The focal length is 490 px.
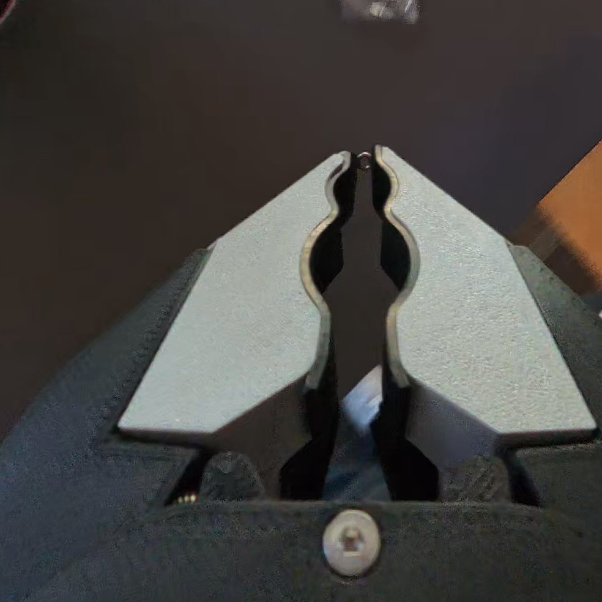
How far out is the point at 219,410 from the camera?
0.07 m

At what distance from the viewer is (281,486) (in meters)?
0.17

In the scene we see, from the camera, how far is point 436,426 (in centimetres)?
7.2

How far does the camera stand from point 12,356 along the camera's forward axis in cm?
16.1

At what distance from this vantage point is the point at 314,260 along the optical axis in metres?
0.10

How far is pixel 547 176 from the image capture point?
8.25 inches

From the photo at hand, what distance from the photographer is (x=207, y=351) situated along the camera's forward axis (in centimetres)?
8.1

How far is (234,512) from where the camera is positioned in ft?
0.20

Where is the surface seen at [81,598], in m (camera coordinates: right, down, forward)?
(-0.020, 0.026, 0.057)

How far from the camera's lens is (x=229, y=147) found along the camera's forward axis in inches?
7.19
